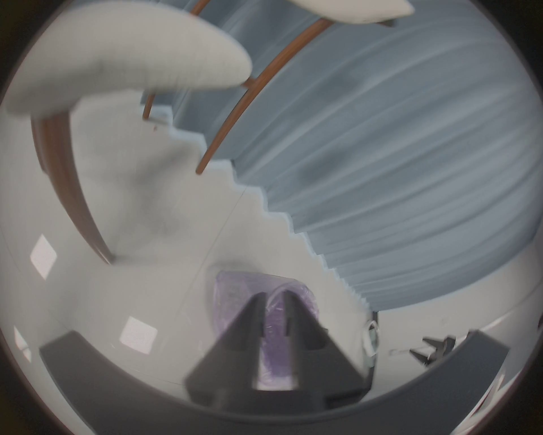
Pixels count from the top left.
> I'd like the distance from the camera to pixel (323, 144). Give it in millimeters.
505 mm
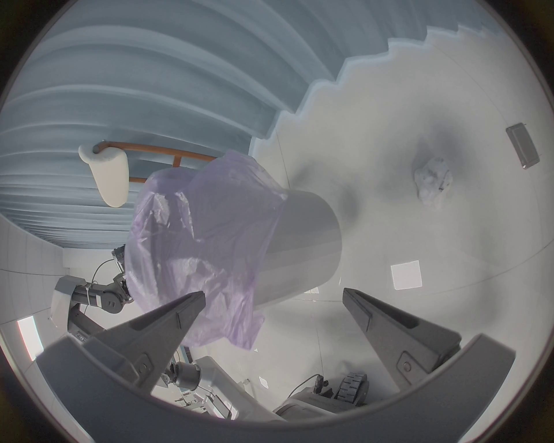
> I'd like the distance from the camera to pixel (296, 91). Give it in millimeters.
475 mm
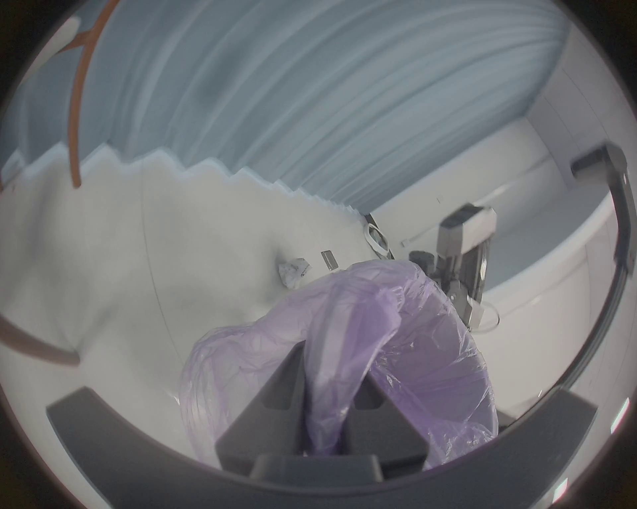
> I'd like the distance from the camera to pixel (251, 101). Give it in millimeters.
442 mm
